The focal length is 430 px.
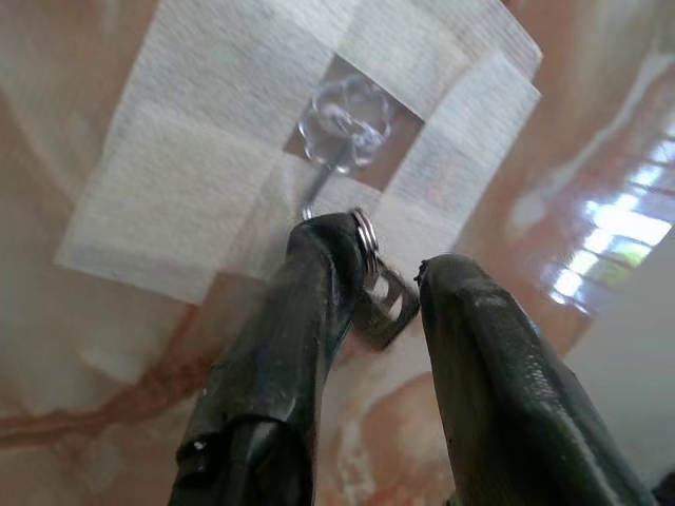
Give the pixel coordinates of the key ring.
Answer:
[364,227]

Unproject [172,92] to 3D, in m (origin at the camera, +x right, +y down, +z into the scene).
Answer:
(-0.033, -0.032, 0.087)

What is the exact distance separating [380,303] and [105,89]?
0.084 meters

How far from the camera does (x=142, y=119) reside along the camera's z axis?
87 mm

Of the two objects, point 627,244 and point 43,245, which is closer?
point 43,245

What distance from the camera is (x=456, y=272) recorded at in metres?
0.084

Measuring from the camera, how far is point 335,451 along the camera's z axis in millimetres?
156

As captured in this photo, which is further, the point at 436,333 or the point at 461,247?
the point at 461,247

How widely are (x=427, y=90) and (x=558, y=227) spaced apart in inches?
3.42

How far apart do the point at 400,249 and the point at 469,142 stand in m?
0.038

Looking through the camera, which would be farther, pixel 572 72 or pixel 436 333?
pixel 572 72

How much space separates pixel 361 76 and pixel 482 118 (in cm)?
4.3

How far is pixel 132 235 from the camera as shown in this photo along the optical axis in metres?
0.096

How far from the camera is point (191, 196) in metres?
0.097

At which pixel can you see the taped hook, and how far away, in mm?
[344,121], 104 mm

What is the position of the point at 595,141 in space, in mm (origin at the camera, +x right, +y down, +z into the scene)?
(94, -38, 148)

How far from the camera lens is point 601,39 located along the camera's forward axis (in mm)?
128

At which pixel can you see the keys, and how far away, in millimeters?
[381,299], 122 millimeters

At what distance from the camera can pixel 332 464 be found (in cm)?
15.9

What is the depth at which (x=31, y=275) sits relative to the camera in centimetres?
9.2
